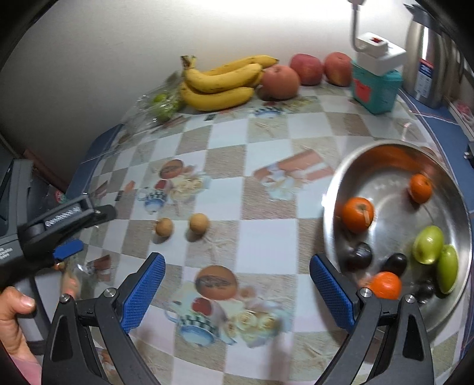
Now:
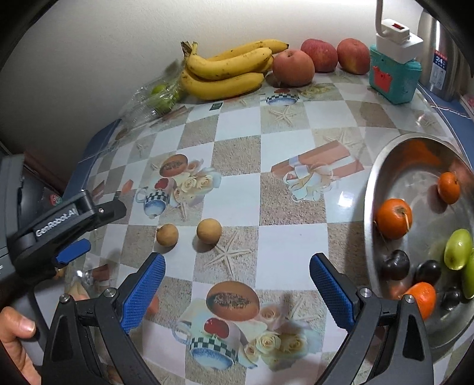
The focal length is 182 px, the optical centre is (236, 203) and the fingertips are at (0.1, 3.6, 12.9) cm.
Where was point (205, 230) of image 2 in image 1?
[195, 222]
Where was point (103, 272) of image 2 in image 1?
[105, 261]
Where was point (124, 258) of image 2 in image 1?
[125, 248]
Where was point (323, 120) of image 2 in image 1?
[302, 130]
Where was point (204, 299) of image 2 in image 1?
[193, 281]
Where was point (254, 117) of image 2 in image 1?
[241, 128]
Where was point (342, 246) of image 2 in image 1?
[310, 238]
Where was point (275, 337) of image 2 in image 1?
[252, 315]
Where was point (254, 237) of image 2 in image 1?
[236, 229]
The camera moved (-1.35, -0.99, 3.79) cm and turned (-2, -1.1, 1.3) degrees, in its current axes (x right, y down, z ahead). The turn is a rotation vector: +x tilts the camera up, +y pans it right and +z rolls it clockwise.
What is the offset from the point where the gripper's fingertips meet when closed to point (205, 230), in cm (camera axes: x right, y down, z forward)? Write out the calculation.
Match in image 1: (195, 222)
Lens distortion: small
Without the rotation = (195, 222) rotated by (2, 1.1, -1.3) degrees = (199, 216)
Parallax in y = 216 − 230 = -14 px
Pixels from centre = 216 − 203 = 13 px
Depth = (focal length × move down − pixels from centre × move ahead) / parallax = (182 × (-0.99) − 13 × 3.79) / (-14) = (-180.18 − 49.27) / (-14) = -229.45 / (-14) = 16.4 cm
Right of the camera = (x − centre x) × depth / focal length = (205 − 236) × 16.4 / 182 = -2.8 cm
Down from the camera = (y − centre y) × depth / focal length = (230 − 203) × 16.4 / 182 = 2.4 cm
From the fingertips = (right, down, depth) − fingertips = (-2.8, 2.4, 16.4) − (0.1, 3.6, 12.9) = (-2.9, -1.2, 3.5) cm
Would closing now pinch that exact spot? no
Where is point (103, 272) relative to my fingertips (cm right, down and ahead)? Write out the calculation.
Match in image 1: (105, 261)
Lens distortion: too large to triangulate
Depth by eye ≈ 22.4 cm
Right of the camera ≈ -21.7 cm
Down from the camera ≈ 11.2 cm
From the fingertips = (right, down, depth) − fingertips = (-21.7, 11.2, 22.4) − (0.1, 3.6, 12.9) = (-21.8, 7.6, 9.5) cm
Would closing now pinch that exact spot? no
